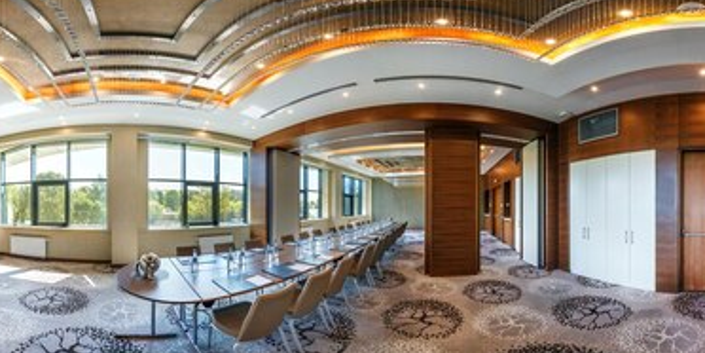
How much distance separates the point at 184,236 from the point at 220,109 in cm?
318

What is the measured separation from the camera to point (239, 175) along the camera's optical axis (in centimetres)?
1093

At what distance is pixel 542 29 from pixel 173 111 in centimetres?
597

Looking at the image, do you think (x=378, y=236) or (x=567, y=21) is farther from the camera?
(x=378, y=236)

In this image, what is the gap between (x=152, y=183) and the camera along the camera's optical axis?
31.0 ft

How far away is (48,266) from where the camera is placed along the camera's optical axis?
8365 millimetres

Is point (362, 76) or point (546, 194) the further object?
point (546, 194)

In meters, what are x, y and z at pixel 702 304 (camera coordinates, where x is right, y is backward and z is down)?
(4.08, -5.66, 1.52)

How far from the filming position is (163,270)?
479 cm

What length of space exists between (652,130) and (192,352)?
6404 mm

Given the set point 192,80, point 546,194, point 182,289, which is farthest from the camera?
point 546,194

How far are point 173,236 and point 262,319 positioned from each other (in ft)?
22.5

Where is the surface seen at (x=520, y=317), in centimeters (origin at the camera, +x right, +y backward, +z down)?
(181, -512, 154)

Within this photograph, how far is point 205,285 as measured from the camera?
13.2 feet

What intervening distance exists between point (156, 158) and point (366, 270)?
5322mm

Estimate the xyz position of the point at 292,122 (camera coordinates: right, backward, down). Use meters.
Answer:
(-1.15, -8.97, -1.00)

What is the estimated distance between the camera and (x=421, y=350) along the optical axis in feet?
13.1

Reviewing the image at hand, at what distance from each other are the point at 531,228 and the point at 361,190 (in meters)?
11.3

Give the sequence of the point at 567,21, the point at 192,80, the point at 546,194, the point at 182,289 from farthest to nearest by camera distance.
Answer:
the point at 546,194, the point at 192,80, the point at 567,21, the point at 182,289

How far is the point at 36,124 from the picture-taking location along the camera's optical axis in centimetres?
875

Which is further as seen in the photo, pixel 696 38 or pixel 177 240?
pixel 177 240

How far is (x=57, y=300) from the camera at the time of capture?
5.70 m

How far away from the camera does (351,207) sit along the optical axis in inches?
736
